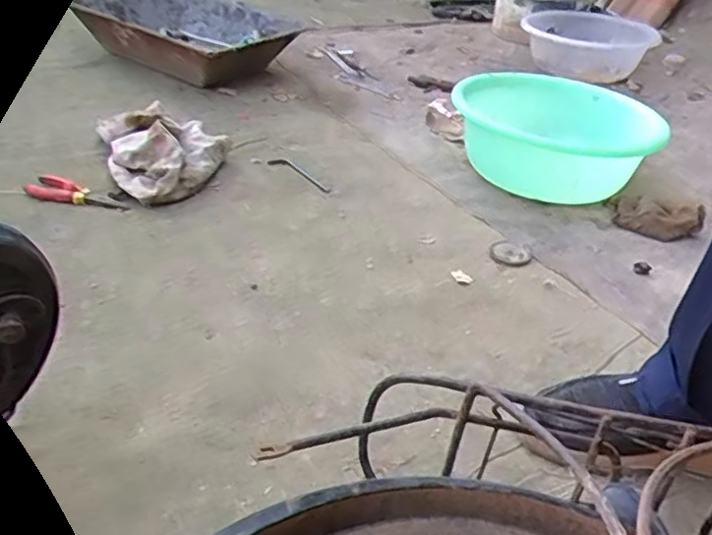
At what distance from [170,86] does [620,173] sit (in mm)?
897

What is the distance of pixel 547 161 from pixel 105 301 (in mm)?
757

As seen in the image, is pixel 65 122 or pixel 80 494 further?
pixel 65 122

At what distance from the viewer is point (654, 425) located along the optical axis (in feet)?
1.659

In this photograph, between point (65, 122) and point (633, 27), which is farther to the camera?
point (633, 27)

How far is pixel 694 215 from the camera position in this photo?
1.043 metres

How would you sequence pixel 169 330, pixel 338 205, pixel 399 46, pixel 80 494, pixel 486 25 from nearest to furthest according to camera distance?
pixel 80 494 < pixel 169 330 < pixel 338 205 < pixel 399 46 < pixel 486 25

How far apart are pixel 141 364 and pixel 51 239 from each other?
286 mm

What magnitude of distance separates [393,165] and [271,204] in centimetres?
28.8

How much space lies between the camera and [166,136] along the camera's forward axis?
97.3 cm

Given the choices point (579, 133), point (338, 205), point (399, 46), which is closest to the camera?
point (338, 205)

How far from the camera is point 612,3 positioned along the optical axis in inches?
81.85

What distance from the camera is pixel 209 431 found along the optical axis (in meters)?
0.638

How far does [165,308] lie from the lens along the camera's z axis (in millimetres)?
774

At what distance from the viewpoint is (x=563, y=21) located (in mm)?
1796

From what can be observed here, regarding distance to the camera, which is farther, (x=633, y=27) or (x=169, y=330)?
(x=633, y=27)

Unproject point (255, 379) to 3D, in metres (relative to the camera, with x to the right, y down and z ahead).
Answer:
(-0.105, 0.117, 0.703)

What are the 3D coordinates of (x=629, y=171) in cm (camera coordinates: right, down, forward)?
(47.7, -16.7, 116.9)

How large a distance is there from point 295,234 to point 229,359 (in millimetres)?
277

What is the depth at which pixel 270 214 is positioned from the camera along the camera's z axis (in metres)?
1.000

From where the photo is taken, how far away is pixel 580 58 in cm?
167.5

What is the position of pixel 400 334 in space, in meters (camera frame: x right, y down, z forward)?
(0.053, 0.080, 0.800)

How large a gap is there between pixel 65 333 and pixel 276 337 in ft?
0.739
